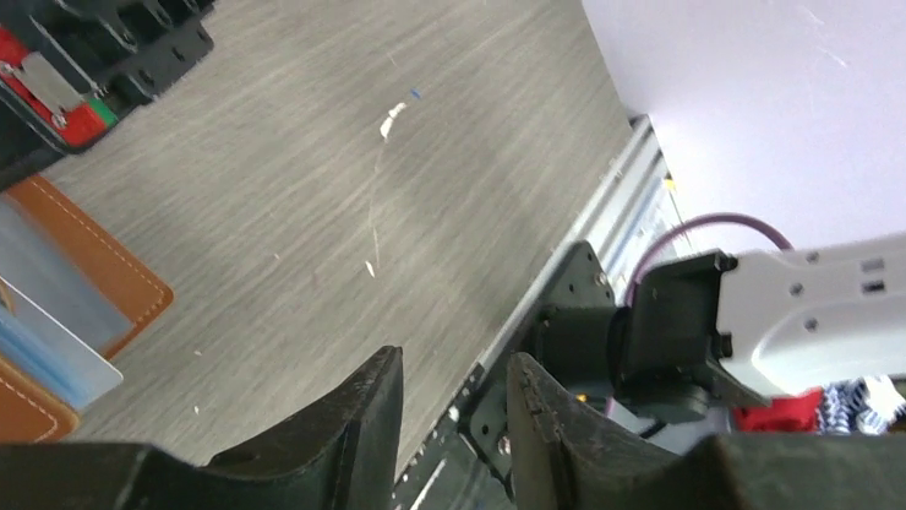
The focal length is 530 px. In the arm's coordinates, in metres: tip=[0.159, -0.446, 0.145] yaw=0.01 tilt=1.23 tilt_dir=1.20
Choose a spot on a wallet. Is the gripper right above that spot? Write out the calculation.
Wallet: pixel (1, 410)
Where the gripper would land: (249, 374)
Offset right in the picture ≈ -0.091 m
Offset up in the picture ≈ -0.013 m
Picture right, in the arm's axes = (cos(yaw), sin(yaw)) = (cos(0.01), sin(0.01)) = (1.000, 0.010)
Picture up, in the arm's axes = (-sin(yaw), cos(yaw)) = (-0.010, 1.000)
Move = offset right × picture right + offset up × picture up = -0.091 × (1.000, 0.010) + (-0.013) × (-0.010, 1.000) = (-0.091, -0.014) m
Target = tip + move = (0.159, -0.446) + (-0.091, -0.014) = (0.068, -0.460) m
Length of the move = √((-0.091)² + (-0.014)²) = 0.092 m
Lined up (within 0.02 m)? 0.092 ≥ 0.02, so no
